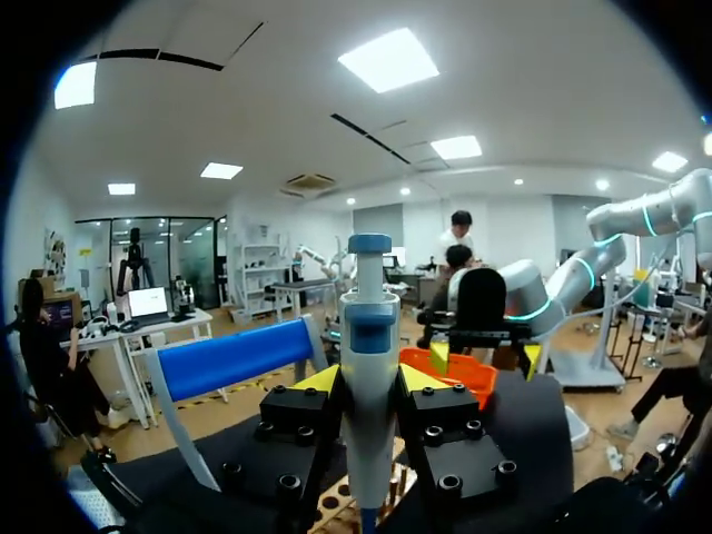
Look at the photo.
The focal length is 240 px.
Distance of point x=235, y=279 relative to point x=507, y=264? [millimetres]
5784
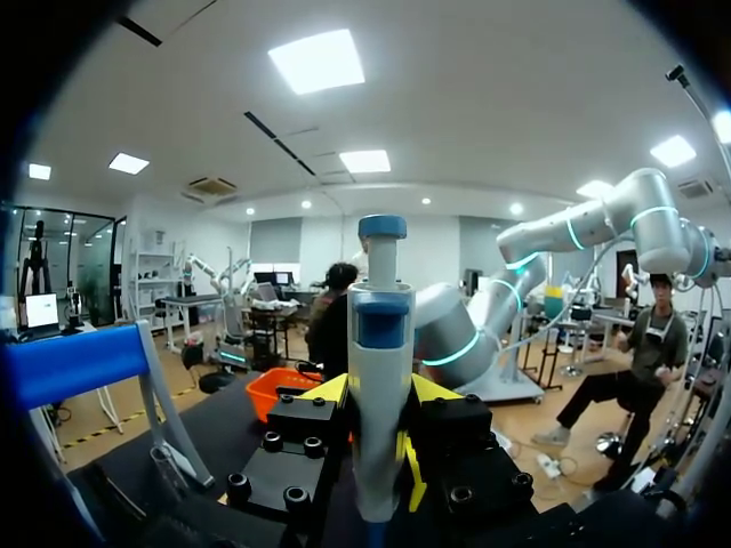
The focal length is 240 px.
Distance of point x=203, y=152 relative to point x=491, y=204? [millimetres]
4822
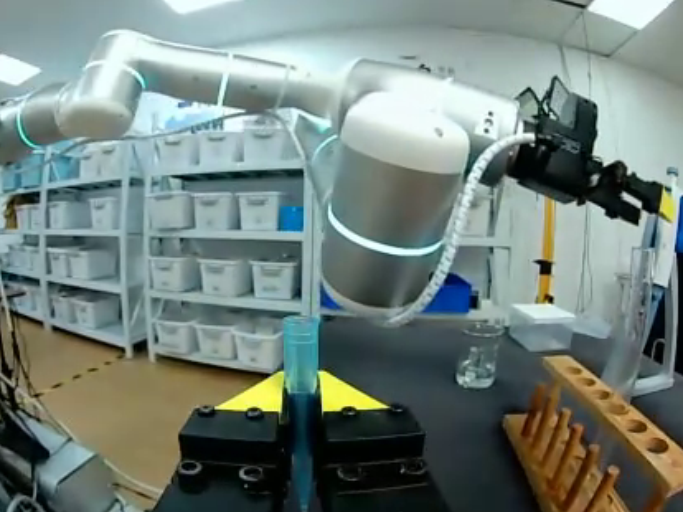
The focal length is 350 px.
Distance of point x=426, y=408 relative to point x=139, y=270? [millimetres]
2629
